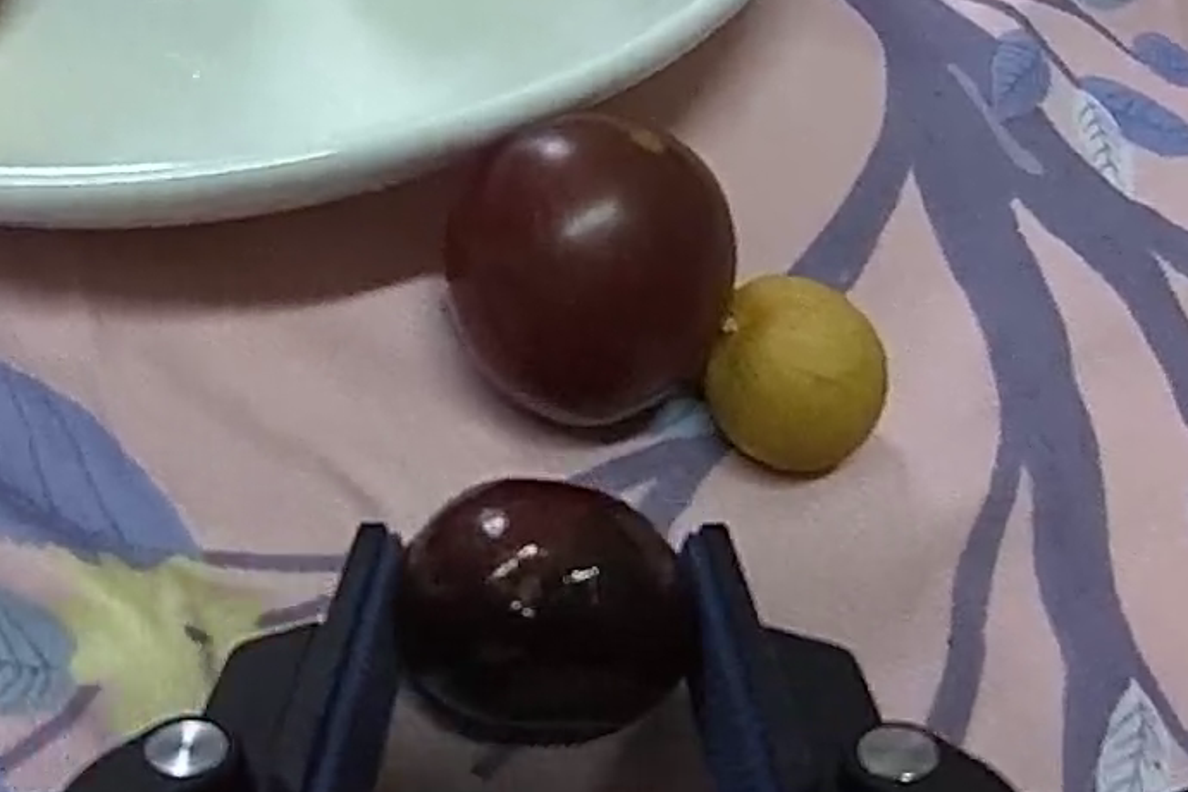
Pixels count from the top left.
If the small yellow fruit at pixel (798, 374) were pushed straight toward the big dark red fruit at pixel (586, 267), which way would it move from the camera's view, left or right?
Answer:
Left
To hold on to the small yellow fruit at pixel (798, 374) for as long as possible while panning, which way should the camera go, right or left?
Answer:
Right
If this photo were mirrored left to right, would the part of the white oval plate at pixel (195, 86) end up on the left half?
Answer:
No
